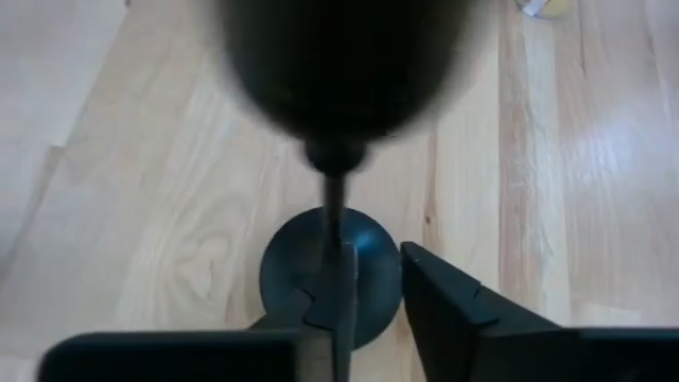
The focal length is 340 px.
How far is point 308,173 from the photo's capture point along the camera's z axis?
0.192m

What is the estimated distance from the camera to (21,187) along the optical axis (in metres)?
0.159

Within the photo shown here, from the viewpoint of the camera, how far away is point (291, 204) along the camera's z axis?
0.185 metres

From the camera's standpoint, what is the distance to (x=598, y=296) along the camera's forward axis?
21.0cm

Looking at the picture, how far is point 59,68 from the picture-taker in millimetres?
179

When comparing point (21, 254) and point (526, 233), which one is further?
point (526, 233)

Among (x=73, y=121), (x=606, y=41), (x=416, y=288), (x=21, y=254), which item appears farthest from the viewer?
(x=606, y=41)

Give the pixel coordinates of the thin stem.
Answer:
[334, 213]

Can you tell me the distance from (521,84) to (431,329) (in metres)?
0.231

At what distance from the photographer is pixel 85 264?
6.11 inches

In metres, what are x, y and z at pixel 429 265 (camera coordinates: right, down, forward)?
(0.022, 0.018, 0.086)

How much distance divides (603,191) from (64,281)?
0.319 m

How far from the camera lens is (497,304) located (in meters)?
0.066

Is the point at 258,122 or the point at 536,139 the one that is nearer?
the point at 258,122

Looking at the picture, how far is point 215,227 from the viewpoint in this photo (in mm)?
173

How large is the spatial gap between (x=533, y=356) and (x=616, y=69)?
1.090 ft

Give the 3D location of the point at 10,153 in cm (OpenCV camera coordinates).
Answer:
(-15.8, -2.0, 16.2)

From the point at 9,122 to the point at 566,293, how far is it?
0.315 meters
